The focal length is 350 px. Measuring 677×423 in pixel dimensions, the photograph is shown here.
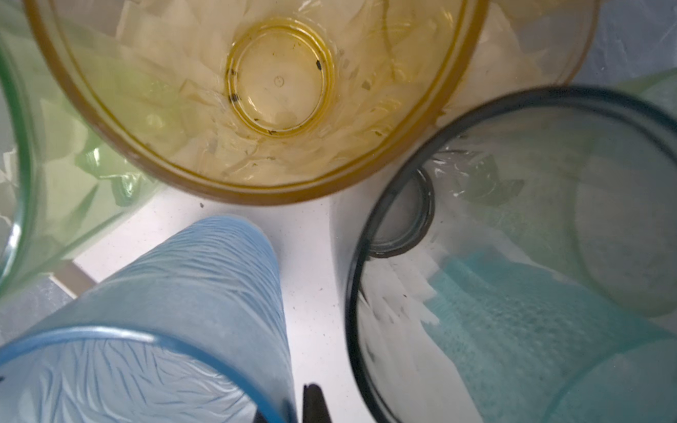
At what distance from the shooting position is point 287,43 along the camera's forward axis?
18.9cm

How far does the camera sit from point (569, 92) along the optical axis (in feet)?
0.228

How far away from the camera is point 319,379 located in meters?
0.227

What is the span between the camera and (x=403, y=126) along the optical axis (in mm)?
68

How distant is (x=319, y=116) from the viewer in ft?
0.649

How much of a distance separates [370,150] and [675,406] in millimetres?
86

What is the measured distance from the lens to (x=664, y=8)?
0.220 m

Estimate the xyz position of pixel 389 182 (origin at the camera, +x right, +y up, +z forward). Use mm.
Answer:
(9, 5, 68)

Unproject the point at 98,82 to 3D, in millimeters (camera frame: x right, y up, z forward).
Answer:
(-47, 23, 62)

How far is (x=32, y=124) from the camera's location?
5.8cm

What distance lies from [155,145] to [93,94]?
0.014 m

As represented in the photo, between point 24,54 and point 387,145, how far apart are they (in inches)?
2.82

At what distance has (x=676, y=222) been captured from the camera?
86 mm

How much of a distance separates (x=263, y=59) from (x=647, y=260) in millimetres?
176

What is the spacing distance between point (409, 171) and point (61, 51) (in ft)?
0.218

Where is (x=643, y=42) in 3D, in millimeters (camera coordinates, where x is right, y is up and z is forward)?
(176, 93, 222)

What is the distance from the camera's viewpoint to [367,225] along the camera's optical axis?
0.068 metres
